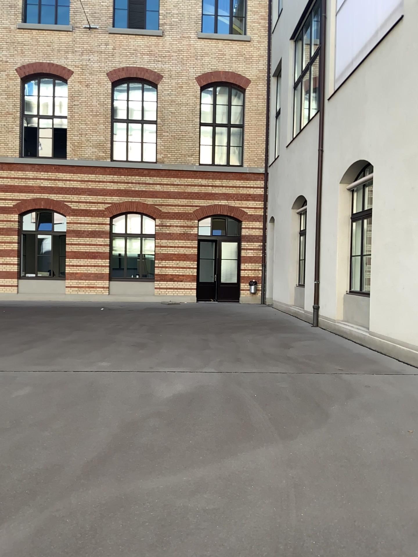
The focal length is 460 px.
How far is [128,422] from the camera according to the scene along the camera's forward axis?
395cm

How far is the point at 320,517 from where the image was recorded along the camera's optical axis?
8.26 ft

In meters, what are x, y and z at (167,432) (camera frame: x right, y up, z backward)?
(-0.34, -1.25, -3.72)

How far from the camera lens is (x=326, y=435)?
3.72 metres

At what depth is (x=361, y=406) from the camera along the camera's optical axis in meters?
4.49

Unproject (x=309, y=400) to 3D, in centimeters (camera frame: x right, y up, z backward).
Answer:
(99, -123, -463)

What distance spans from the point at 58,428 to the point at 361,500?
237 centimetres

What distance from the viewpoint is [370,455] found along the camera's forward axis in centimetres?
335

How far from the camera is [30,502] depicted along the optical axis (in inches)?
104

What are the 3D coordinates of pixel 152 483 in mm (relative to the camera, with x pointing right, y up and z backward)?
(-357, -1281, -2887)

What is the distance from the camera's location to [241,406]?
14.5 feet

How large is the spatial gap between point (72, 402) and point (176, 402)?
992 millimetres

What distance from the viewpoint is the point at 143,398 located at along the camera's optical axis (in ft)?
15.1

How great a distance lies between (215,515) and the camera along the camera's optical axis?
8.32ft

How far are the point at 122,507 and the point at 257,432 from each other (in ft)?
4.74
